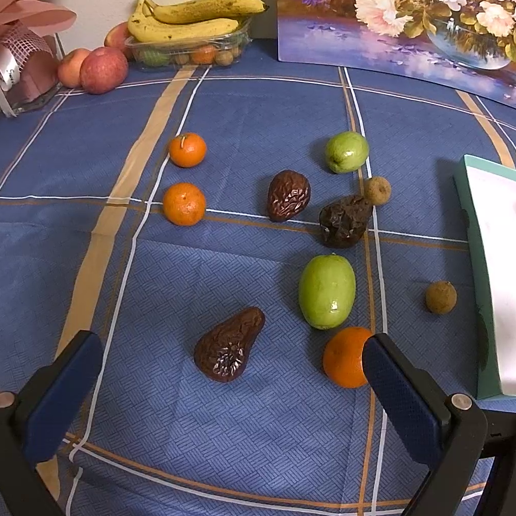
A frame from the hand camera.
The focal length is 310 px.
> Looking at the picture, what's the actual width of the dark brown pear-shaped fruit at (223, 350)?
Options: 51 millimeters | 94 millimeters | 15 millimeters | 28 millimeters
28 millimeters
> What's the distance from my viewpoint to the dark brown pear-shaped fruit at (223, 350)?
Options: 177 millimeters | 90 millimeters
177 millimeters
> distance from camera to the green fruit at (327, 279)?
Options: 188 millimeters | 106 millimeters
188 millimeters
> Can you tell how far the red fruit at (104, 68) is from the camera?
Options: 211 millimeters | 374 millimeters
374 millimeters
